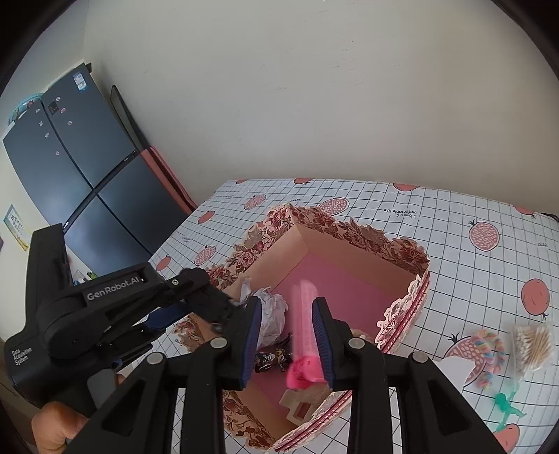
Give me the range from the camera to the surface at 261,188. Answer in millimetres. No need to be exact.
662 millimetres

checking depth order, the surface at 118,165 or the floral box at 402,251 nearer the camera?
the floral box at 402,251

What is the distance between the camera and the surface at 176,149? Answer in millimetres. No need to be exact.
1009 millimetres

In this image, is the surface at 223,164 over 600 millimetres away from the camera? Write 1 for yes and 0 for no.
1

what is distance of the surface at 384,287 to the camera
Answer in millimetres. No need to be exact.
271 millimetres

